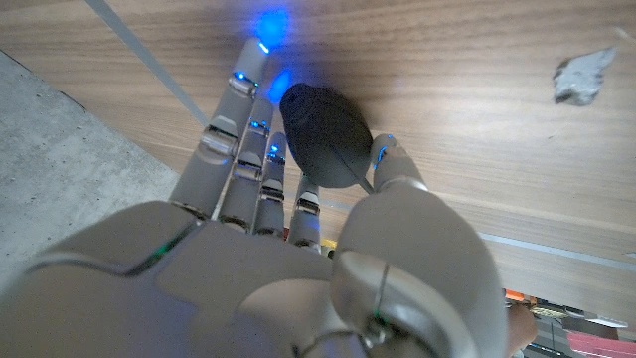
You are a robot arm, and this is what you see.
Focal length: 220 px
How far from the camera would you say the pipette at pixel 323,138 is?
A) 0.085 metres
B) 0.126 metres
B) 0.126 metres

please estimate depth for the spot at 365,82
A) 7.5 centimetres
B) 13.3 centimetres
B) 13.3 centimetres

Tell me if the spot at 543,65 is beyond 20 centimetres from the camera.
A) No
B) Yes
A) No

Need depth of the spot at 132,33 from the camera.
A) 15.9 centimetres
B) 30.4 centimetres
A) 15.9 centimetres

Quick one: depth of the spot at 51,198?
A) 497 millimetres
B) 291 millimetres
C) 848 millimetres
B) 291 millimetres

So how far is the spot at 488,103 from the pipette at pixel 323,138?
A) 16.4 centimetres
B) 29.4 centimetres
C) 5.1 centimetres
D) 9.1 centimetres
D) 9.1 centimetres

